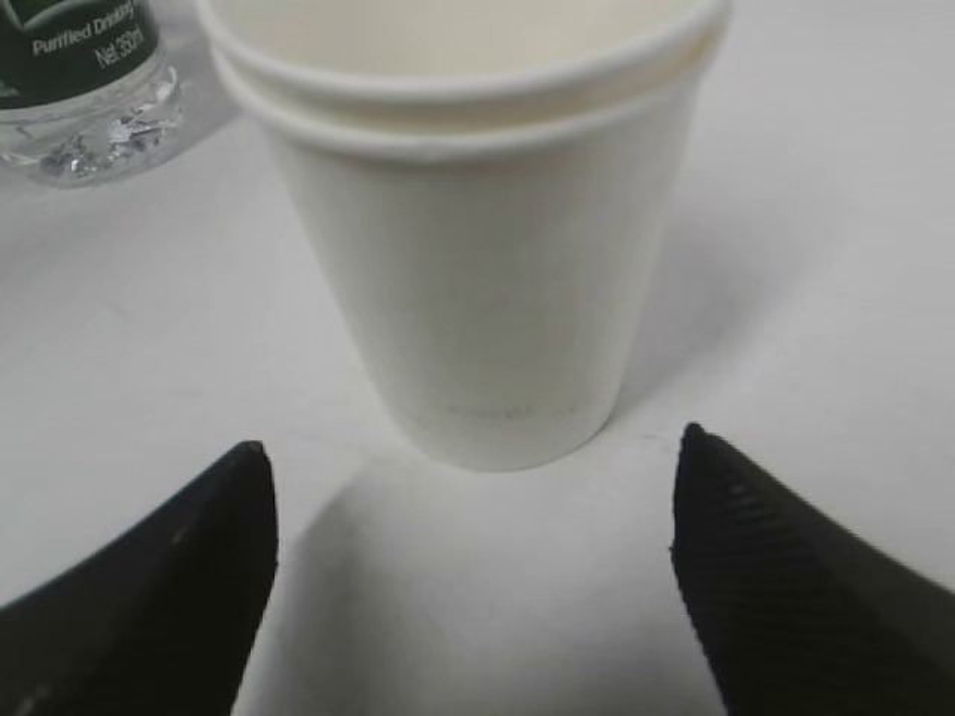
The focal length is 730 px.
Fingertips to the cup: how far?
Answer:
6.1 centimetres in a straight line.
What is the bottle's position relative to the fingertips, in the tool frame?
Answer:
To get to the bottle: 10.9 centimetres to the left, 4.3 centimetres up and 12.6 centimetres forward.
